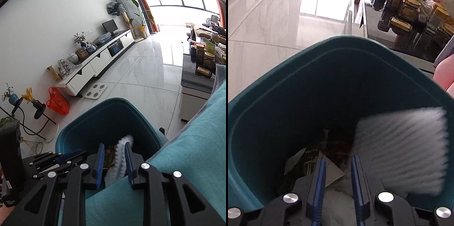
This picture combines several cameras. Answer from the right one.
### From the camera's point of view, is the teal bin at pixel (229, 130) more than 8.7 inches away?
no

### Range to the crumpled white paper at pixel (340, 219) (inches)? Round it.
around 8 inches

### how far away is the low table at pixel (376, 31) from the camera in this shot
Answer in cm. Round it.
around 70 centimetres

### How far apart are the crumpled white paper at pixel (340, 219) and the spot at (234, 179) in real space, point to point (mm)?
around 152 millimetres

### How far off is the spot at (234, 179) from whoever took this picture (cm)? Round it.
around 8 centimetres

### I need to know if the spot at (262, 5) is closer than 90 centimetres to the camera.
no

